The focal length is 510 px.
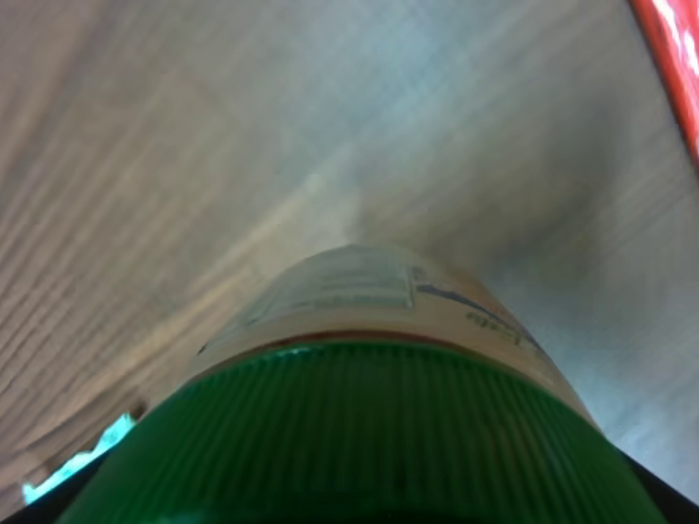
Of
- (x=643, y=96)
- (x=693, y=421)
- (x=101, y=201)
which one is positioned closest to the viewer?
(x=643, y=96)

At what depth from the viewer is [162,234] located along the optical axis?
235 millimetres

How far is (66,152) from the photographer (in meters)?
0.236

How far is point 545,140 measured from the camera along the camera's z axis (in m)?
0.195

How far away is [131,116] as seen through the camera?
226 millimetres

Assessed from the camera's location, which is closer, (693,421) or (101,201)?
(693,421)

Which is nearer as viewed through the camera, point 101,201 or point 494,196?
point 494,196

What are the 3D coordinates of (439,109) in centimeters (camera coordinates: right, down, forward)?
(3.6, -6.1, 20.0)

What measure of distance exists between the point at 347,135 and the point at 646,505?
17.4 cm

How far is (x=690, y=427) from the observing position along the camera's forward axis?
0.684 feet

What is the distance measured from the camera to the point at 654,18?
0.172 meters

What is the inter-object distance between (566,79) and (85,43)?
20.1 centimetres

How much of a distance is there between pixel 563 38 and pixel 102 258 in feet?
0.723

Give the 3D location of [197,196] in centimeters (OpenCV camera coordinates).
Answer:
(-6.7, -2.9, 22.8)

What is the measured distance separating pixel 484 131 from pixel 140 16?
0.151 m

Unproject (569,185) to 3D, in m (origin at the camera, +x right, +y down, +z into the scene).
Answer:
(0.087, -0.030, 0.197)

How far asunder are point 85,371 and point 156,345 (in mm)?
43

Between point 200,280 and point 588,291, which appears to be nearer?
point 588,291

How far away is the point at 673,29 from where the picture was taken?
170 mm

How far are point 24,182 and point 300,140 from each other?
13.6 centimetres

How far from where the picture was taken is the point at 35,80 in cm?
23.1

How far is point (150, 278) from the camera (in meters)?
0.242

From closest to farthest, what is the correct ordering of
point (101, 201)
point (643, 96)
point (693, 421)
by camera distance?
point (643, 96), point (693, 421), point (101, 201)
